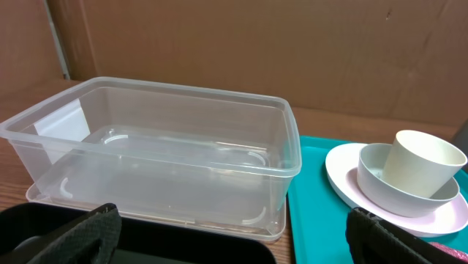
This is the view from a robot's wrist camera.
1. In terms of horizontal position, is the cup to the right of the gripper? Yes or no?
Yes
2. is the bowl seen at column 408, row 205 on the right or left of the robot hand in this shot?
right
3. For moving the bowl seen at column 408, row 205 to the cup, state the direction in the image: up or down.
up
